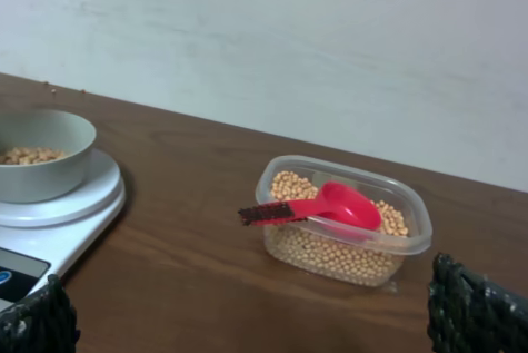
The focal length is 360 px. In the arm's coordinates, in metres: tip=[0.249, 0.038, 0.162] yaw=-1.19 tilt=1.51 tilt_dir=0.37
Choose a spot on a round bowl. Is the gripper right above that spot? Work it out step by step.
Round bowl: at (39, 128)
Where the gripper would land: below the picture
Gap right in the picture ≈ -0.201 m
Gap up in the picture ≈ 0.287 m
Picture right, in the arm's axes = (cos(yaw), sin(yaw)) = (cos(-1.19), sin(-1.19)) = (0.372, -0.928)
Picture up, in the arm's axes = (-sin(yaw), cos(yaw)) = (0.928, 0.372)
Move = gap right × picture right + gap up × picture up = -0.201 × (0.372, -0.928) + 0.287 × (0.928, 0.372) = (0.192, 0.293) m
Target = tip + move = (0.249, 0.038) + (0.192, 0.293) = (0.441, 0.331) m
Distance to move = √(0.192² + 0.293²) = 0.350 m
Lined up (within 0.02 m)? 0.350 ≥ 0.02, so no
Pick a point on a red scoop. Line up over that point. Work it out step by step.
Red scoop: at (340, 205)
Where the gripper would land: below the picture
Gap right in the picture ≈ 0.103 m
Gap up in the picture ≈ 0.206 m
Picture right, in the arm's axes = (cos(yaw), sin(yaw)) = (cos(-1.19), sin(-1.19)) = (0.372, -0.928)
Picture up, in the arm's axes = (-sin(yaw), cos(yaw)) = (0.928, 0.372)
Move = gap right × picture right + gap up × picture up = 0.103 × (0.372, -0.928) + 0.206 × (0.928, 0.372) = (0.229, -0.019) m
Target = tip + move = (0.249, 0.038) + (0.229, -0.019) = (0.478, 0.019) m
Distance to move = √(0.229² + (-0.019)²) = 0.230 m
Already lined up (within 0.02 m)? 0.230 ≥ 0.02, so no
